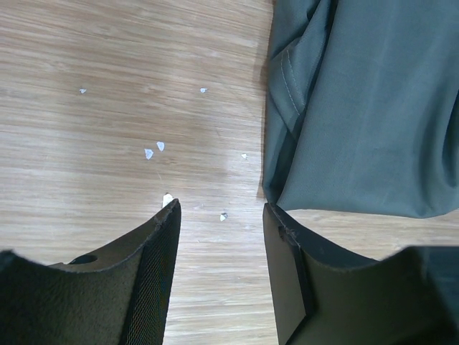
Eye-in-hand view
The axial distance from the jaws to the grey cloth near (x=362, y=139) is 0.07 m.
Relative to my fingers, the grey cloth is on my right.
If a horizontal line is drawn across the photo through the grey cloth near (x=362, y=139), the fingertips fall below it.
